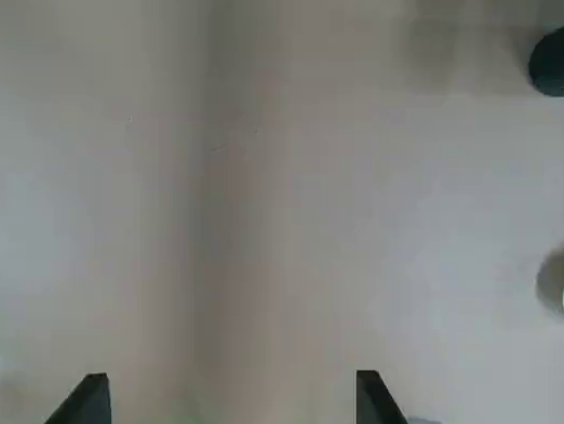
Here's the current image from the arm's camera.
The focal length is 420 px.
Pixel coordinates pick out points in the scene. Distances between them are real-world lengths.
### How long would a straight line from the point at column 324, row 356 to the point at column 441, row 61 be?
19.8 in

### Estimate the depth separation of the point at column 324, row 356 relative to the point at column 62, row 27.
3.8 in

### Give me the depth of the point at column 136, row 421.
28.4 in

### Are the camera and the point at column 441, row 61 separated by more than 30 in? Return a boolean.
False

### Tell me the distance between the point at column 136, row 421 and the point at column 68, row 262.
12.2 in

### What's the as-the-crow-flies distance from the point at column 152, row 307 to the point at column 81, row 360?
6.5 in

### Let me know the depth of the point at column 68, row 262.
26.5 in

### What distance is the point at column 152, row 307 from the camera at?
27.1 in

